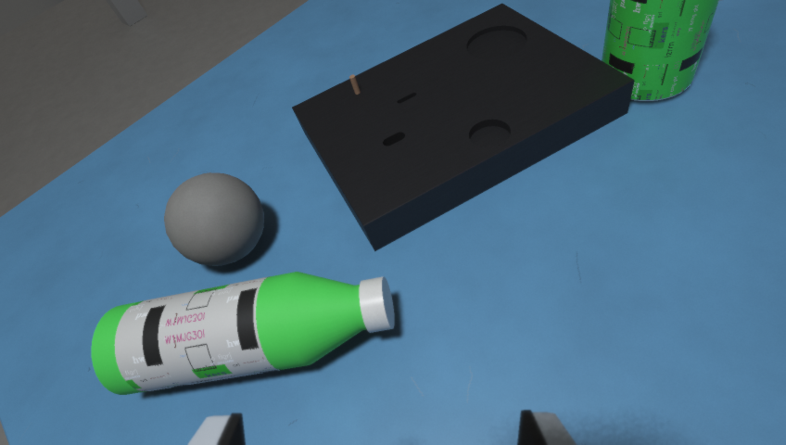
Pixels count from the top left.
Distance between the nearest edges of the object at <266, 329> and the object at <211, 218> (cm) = 2.7
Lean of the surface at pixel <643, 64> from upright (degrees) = 0
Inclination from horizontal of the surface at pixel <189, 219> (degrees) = 37
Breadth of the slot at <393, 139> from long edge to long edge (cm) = 0.9
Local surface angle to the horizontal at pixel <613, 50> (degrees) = 90
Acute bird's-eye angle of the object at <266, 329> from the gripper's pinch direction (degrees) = 3
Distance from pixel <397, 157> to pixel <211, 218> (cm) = 13.3
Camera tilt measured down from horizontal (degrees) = 50
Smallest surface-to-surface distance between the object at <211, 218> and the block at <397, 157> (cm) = 5.5
